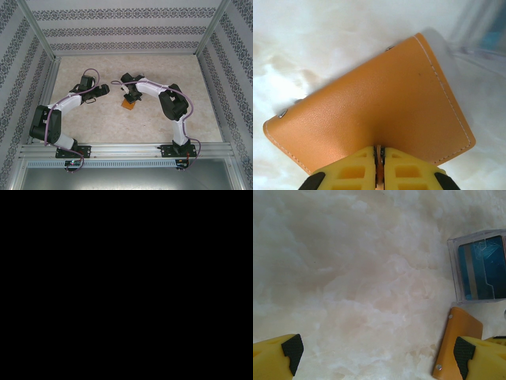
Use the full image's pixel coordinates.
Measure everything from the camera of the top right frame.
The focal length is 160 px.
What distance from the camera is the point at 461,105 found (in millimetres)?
96

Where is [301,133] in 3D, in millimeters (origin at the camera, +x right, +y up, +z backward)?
(-47, -22, -94)

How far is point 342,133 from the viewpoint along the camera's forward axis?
0.09 meters

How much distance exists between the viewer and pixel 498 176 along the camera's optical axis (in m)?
0.11

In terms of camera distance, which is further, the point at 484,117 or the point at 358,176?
the point at 484,117

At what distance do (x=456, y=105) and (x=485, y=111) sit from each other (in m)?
0.03

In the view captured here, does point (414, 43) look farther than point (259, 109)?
No

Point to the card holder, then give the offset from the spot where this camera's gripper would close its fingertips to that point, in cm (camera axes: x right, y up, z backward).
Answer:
(371, 107), offset (-0.5, 2.9, 0.4)

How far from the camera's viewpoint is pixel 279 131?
9.3cm

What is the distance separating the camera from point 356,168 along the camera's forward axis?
70mm

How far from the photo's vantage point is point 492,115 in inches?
3.86

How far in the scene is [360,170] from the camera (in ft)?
0.23

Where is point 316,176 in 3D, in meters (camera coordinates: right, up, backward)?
(-0.025, -0.031, -0.060)

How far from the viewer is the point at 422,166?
0.07 m

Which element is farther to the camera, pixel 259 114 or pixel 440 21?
pixel 259 114

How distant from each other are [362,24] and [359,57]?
1.8cm

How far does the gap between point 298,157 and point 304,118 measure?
29 mm

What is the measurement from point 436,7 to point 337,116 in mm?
80
